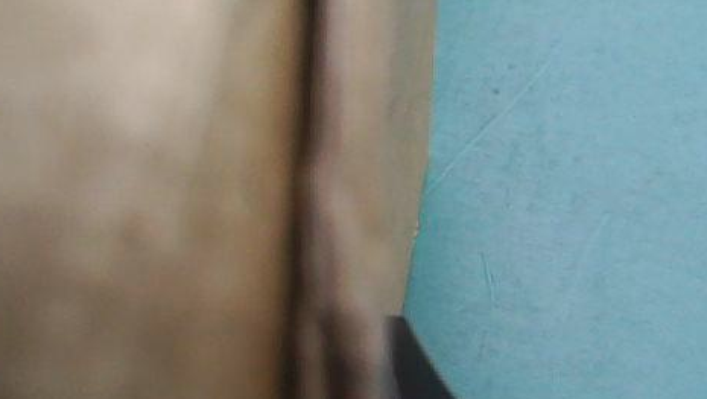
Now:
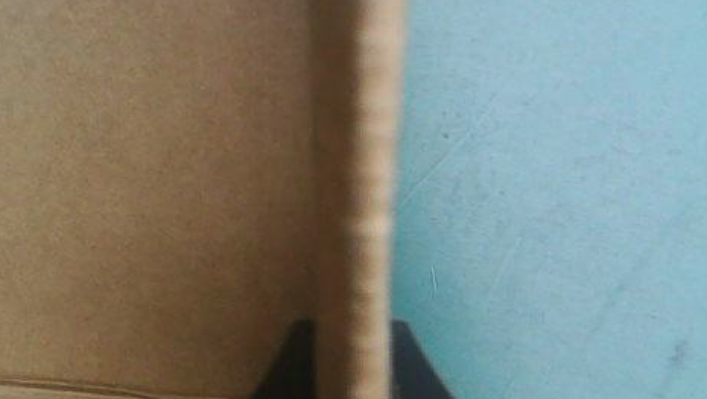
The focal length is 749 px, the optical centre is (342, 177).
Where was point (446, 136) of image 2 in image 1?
[496, 92]
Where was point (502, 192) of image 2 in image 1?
[576, 158]
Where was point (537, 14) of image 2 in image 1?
out of view
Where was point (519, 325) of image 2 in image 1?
[615, 335]
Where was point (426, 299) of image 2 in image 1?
[478, 300]
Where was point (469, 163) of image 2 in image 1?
[528, 124]
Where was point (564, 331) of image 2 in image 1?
[684, 343]
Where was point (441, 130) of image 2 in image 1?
[489, 85]
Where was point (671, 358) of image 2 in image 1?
out of view
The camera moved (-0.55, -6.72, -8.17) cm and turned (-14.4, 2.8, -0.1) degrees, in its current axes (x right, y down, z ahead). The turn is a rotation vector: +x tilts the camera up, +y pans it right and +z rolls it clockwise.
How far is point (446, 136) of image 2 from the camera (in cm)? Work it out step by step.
Same point in image 1: (496, 92)
Lens distortion: small
Without the rotation = (496, 92) rotated by (14.4, -2.8, 0.1) degrees = (467, -107)
Shift in y = -107 − 136 = -243 px
Pixels from centre = -107 − 177 = -284 px
Depth = (focal length × move down − pixels from centre × move ahead) / shift = (749 × (-6.72) − (-284) × (-8.17)) / (-243) = (-5033.28 − 2320.28) / (-243) = -7353.56 / (-243) = 30.3 cm
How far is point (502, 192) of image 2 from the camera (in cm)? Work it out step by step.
Same point in image 1: (576, 158)
Lens distortion: small
Without the rotation = (576, 158) rotated by (14.4, -2.8, 0.1) degrees = (545, -34)
Shift in y = -34 − 192 = -226 px
Pixels from centre = -34 − 177 = -211 px
Depth = (focal length × move down − pixels from centre × move ahead) / shift = (749 × (-6.72) − (-211) × (-8.17)) / (-226) = (-5033.28 − 1723.87) / (-226) = -6757.15 / (-226) = 29.9 cm
